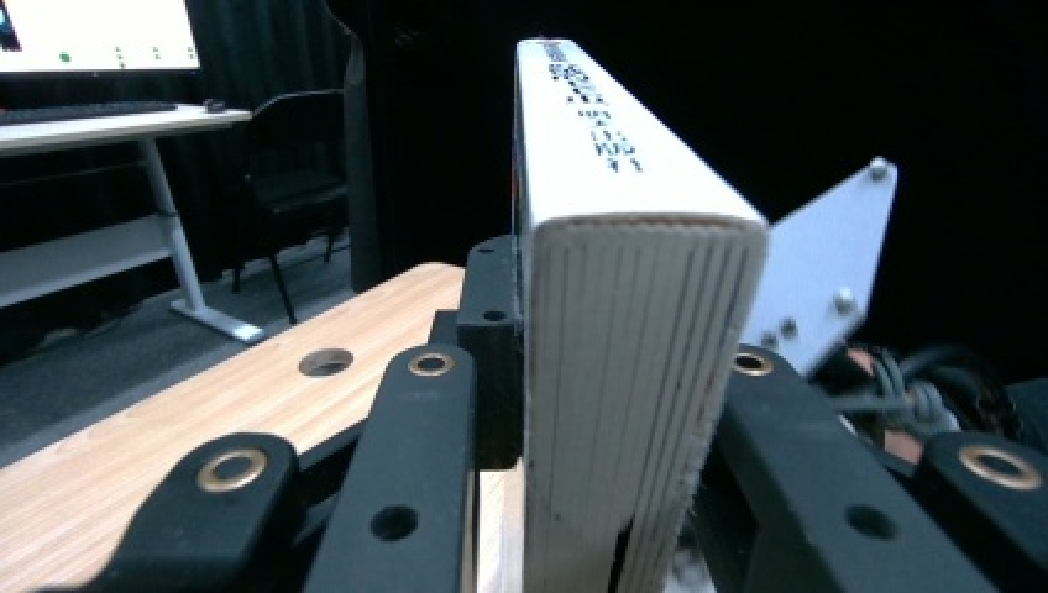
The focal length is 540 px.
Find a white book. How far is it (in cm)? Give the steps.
Position in the image: (641, 238)
Edges: (525, 316), (745, 316)
Apparent size = 745 - 525 = 220 px
Physical size ≈ 2.2 cm
Depth = focal length * physical size / apparent size = 540 * 2.2 / 220 = 5.4 cm
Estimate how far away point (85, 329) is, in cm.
180.1
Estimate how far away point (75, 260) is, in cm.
164.2
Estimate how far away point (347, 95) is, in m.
1.468
